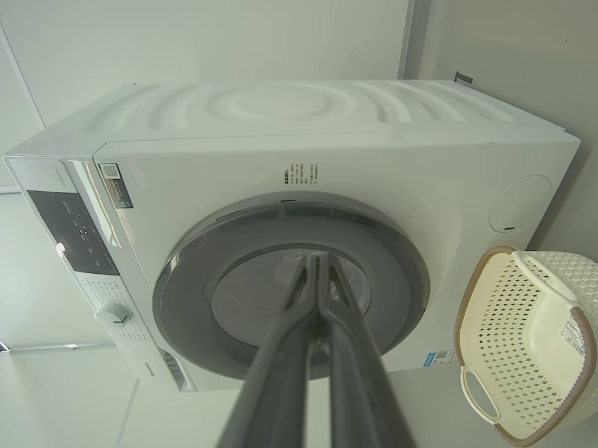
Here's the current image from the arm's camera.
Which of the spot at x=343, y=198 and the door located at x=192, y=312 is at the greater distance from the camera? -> the door located at x=192, y=312
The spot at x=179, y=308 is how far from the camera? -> approximately 46.5 cm
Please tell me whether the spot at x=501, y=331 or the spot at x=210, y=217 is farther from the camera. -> the spot at x=501, y=331
